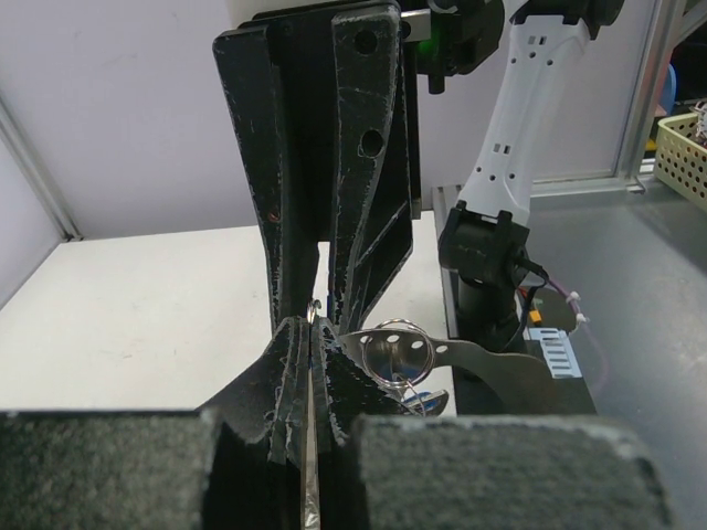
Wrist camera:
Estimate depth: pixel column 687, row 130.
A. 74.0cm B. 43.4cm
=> A
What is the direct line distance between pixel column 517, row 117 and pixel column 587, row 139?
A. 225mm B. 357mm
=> B
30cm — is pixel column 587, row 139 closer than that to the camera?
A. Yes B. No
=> B
